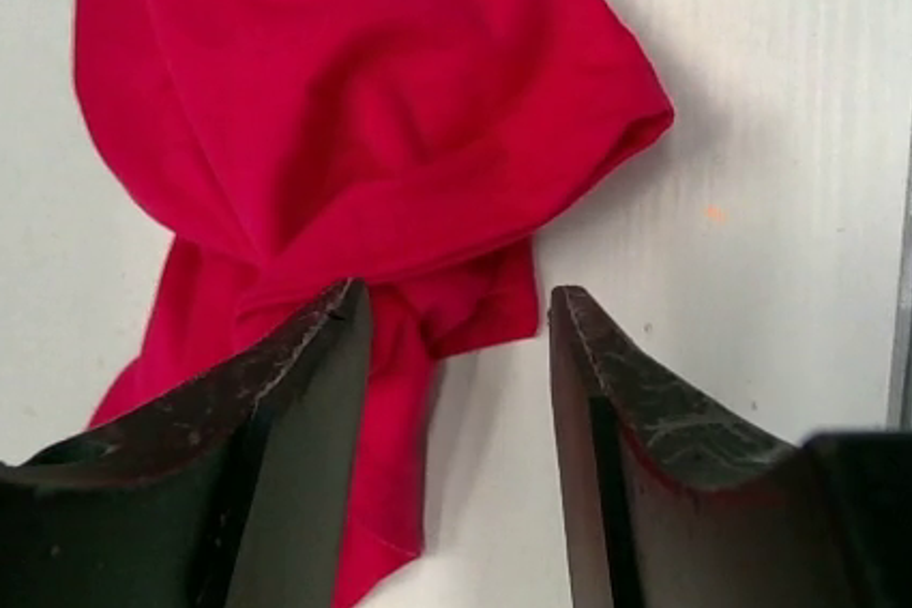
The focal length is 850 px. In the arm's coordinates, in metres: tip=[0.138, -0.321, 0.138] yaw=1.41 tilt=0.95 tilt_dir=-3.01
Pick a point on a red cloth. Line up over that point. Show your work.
Red cloth: at (357, 69)
Where the gripper would land: (624, 264)
Error right in the picture ≈ -0.070 m
Error up in the picture ≈ 0.059 m
Picture right, in the arm's axes = (cos(yaw), sin(yaw)) = (cos(1.41), sin(1.41)) = (0.160, 0.987)
Picture up, in the arm's axes = (-sin(yaw), cos(yaw)) = (-0.987, 0.160)
Move = error right · picture right + error up · picture up = -0.070 · (0.160, 0.987) + 0.059 · (-0.987, 0.160) = (-0.069, -0.060) m
Target = tip + move = (0.138, -0.321) + (-0.069, -0.060) = (0.069, -0.381) m
Distance to move = √((-0.069)² + (-0.060)²) = 0.091 m
Lined up to begin with (within 0.02 m)? 0.091 ≥ 0.02, so no
